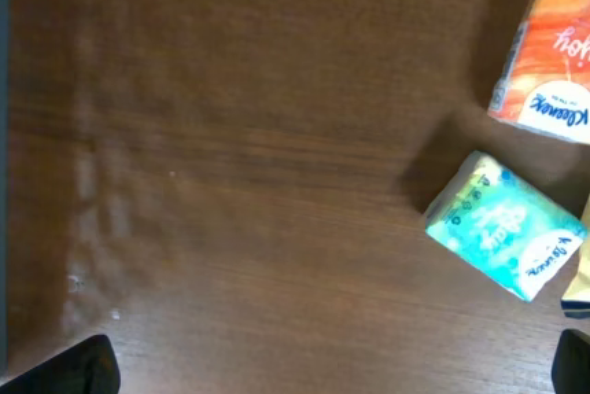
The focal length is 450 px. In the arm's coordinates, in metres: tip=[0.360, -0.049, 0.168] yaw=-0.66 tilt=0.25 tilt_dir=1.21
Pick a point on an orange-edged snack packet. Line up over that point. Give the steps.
Orange-edged snack packet: at (579, 29)
Where the gripper would land: (360, 193)
Error right in the picture ≈ 0.104 m
Error up in the picture ≈ 0.090 m
Picture right, in the arm's axes = (cos(yaw), sin(yaw)) = (cos(-0.66), sin(-0.66)) = (0.790, -0.613)
Picture up, in the arm's axes = (-sin(yaw), cos(yaw)) = (0.613, 0.790)
Move = error right × picture right + error up × picture up = 0.104 × (0.790, -0.613) + 0.090 × (0.613, 0.790) = (0.137, 0.007) m
Target = tip + move = (0.360, -0.049) + (0.137, 0.007) = (0.497, -0.042) m
Distance to move = √(0.137² + 0.007²) = 0.137 m
Lined up already (within 0.02 m)? 0.137 ≥ 0.02, so no
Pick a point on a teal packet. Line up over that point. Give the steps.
Teal packet: at (494, 220)
Where the gripper would land: (360, 193)
Error right in the picture ≈ 0.073 m
Error up in the picture ≈ -0.007 m
Picture right, in the arm's axes = (cos(yaw), sin(yaw)) = (cos(-0.66), sin(-0.66)) = (0.790, -0.613)
Picture up, in the arm's axes = (-sin(yaw), cos(yaw)) = (0.613, 0.790)
Move = error right × picture right + error up × picture up = 0.073 × (0.790, -0.613) + (-0.007) × (0.613, 0.790) = (0.053, -0.050) m
Target = tip + move = (0.360, -0.049) + (0.053, -0.050) = (0.413, -0.099) m
Distance to move = √(0.053² + (-0.050)²) = 0.073 m
Lined up already (within 0.02 m)? 0.073 ≥ 0.02, so no
